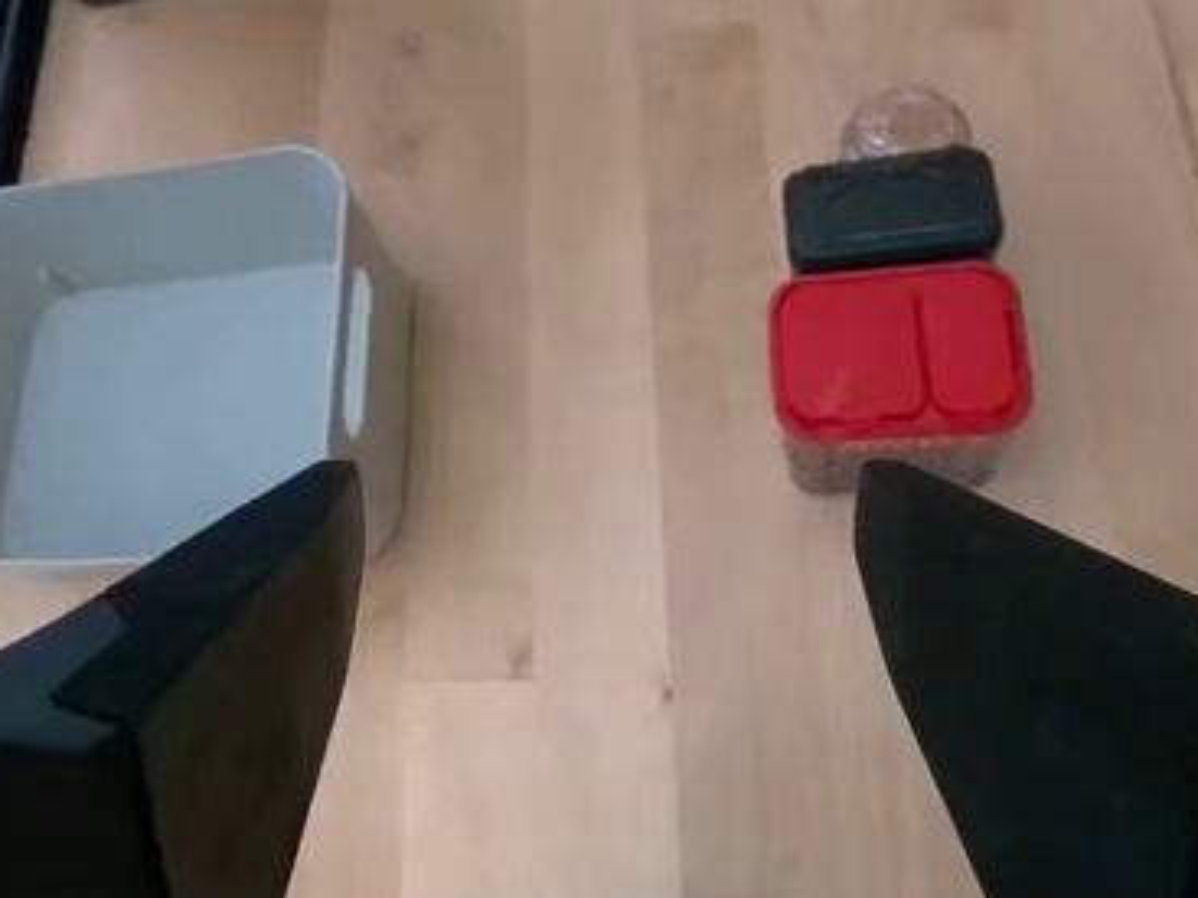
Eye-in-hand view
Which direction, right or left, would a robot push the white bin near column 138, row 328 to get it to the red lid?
right
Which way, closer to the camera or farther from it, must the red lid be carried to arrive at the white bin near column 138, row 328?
farther
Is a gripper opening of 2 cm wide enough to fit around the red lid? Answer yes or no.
no
